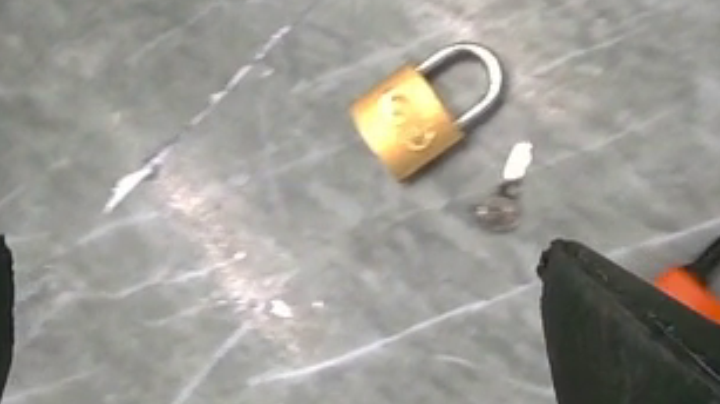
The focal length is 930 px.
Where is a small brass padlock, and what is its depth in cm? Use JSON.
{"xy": [404, 120], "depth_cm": 35.2}
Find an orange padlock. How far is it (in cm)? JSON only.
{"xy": [697, 278], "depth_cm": 31.4}
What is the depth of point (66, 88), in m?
0.413
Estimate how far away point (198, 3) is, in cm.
39.8
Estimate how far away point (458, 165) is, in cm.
35.4
